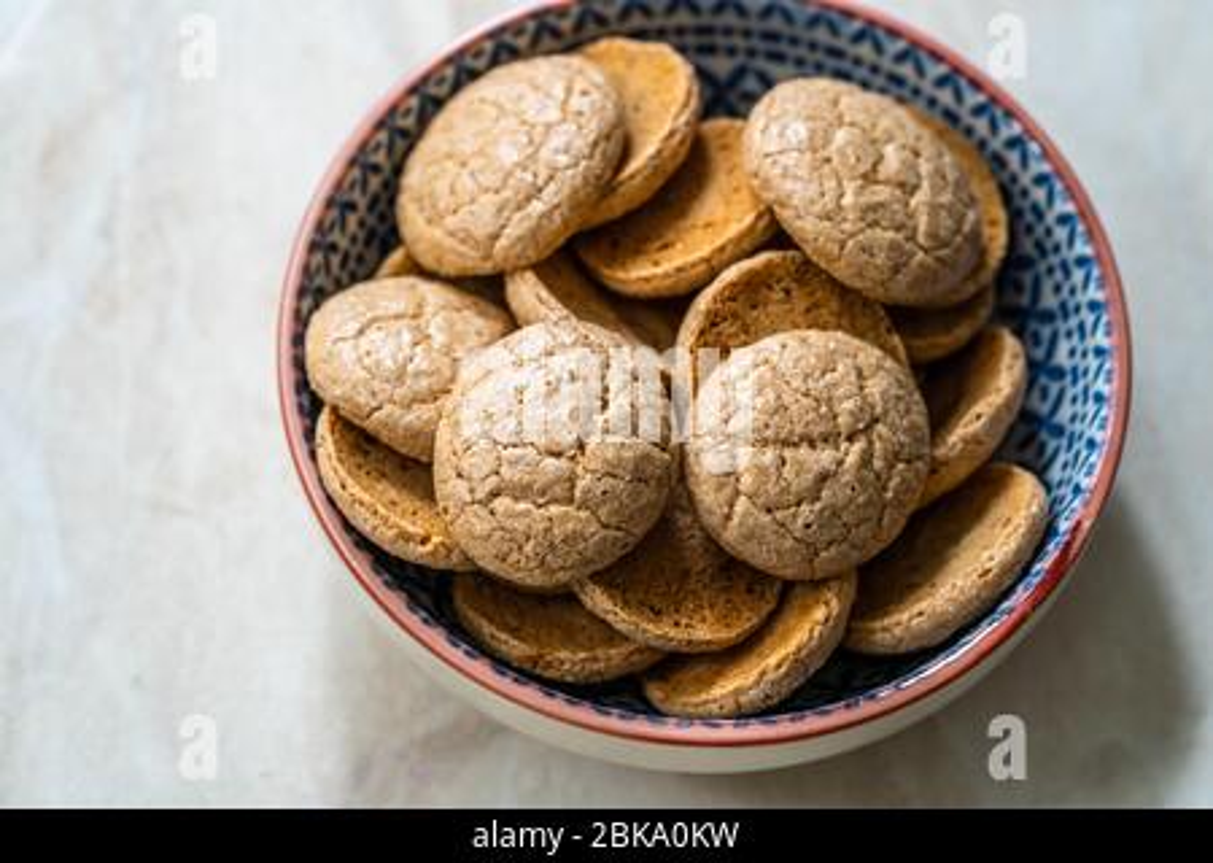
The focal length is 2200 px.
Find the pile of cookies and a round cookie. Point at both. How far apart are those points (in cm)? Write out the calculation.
Pile of cookies: pixel (683, 378), depth ≈ 38.8 cm
Round cookie: pixel (553, 454), depth ≈ 37.1 cm
Gap across the image ≈ 2.6 cm
Depth gap = 38.8 - 37.1 = 1.7 cm
Distance = √(gap across the image² + depth gap²) = √(2.6² + 1.7²) = 3.1 cm
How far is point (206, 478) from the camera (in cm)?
44.8
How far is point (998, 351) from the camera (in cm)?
40.5
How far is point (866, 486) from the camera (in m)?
0.38
